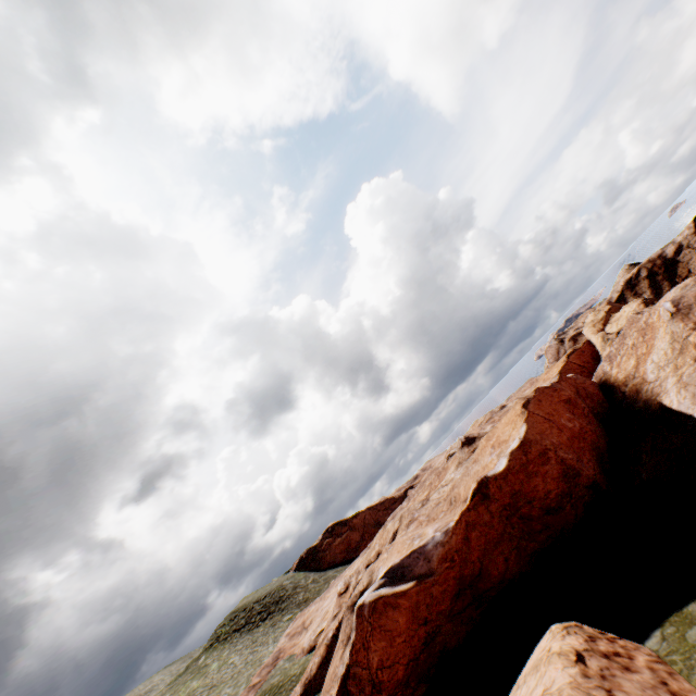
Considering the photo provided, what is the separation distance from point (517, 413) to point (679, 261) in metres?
48.0

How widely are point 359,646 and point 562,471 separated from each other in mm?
17972

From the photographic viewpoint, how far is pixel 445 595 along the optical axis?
68.7 feet

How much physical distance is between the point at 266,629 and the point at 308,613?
11.0 metres

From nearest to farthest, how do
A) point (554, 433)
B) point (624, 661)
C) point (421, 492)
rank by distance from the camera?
point (624, 661)
point (554, 433)
point (421, 492)

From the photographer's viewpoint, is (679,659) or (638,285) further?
(638,285)

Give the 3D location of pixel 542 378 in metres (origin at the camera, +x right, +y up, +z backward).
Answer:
(32.89, -5.25, -58.97)

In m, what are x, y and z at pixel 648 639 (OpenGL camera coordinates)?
(12.50, -12.13, -14.46)

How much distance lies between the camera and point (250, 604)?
55.3 metres

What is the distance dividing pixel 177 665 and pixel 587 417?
296 feet

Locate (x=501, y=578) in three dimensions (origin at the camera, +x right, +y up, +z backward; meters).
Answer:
(10.08, -15.07, -22.80)

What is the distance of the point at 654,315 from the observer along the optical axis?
35812mm

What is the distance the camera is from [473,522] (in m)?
23.0

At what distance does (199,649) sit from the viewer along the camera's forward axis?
74.9 m

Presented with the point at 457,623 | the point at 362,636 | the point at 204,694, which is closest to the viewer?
the point at 362,636

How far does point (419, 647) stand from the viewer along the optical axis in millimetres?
19844

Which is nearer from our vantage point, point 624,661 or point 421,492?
point 624,661

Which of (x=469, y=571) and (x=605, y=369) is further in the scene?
(x=605, y=369)

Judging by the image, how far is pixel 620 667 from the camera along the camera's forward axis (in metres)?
12.6

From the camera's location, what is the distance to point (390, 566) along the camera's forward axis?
22.3 metres

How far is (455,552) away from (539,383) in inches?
1771

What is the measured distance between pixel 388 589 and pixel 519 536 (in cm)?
1023

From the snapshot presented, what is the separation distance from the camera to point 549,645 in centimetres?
1443
